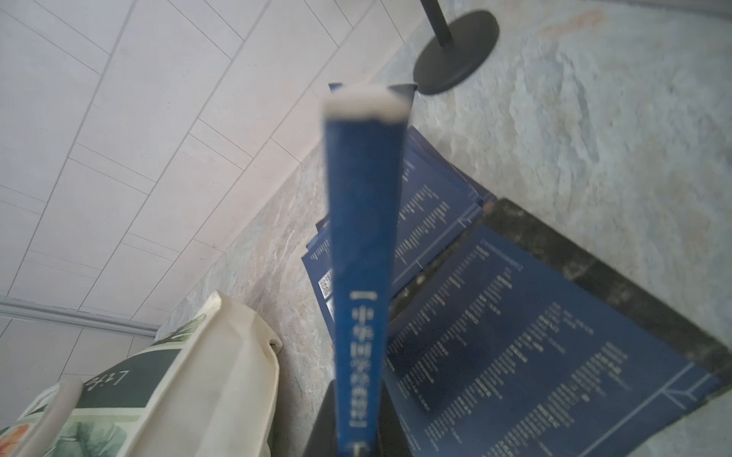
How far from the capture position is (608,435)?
12.7 cm

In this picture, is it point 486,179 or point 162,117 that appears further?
point 162,117

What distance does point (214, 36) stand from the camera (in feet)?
1.397

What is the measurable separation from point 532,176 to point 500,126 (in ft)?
0.237

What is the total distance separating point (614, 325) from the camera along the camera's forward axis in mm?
142

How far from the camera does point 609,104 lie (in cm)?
21.4

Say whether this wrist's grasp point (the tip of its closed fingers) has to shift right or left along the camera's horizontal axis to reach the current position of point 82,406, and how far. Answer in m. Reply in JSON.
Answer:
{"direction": "left", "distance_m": 0.254}

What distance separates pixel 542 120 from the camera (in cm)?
24.6

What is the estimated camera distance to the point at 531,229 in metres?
0.187

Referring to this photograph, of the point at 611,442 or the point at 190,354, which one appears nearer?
the point at 611,442

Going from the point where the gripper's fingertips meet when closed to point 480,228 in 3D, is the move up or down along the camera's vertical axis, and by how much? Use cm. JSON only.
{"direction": "up", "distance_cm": 5.8}

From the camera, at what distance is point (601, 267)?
0.155 metres

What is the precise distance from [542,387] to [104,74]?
671 mm

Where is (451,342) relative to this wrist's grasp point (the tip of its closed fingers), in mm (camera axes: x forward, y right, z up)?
(94, 69, -22)

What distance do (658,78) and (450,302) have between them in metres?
0.228

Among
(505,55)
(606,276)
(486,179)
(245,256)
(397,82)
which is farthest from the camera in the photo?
(245,256)

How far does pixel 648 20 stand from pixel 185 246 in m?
0.838

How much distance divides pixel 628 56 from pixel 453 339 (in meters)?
0.271

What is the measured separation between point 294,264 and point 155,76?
1.254ft

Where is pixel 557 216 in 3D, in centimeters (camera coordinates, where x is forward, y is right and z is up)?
(20.6, 16.2, 1.6)

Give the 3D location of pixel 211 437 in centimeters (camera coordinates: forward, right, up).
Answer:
(24.0, -13.6, -17.5)

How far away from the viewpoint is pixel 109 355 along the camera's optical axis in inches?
29.71

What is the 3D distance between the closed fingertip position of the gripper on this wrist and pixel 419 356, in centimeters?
12.1

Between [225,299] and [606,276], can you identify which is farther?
[225,299]

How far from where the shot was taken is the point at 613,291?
0.485 ft

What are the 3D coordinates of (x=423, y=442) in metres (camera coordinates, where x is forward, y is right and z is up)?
(0.178, 0.046, -0.133)

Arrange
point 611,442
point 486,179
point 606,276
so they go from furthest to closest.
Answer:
1. point 486,179
2. point 606,276
3. point 611,442
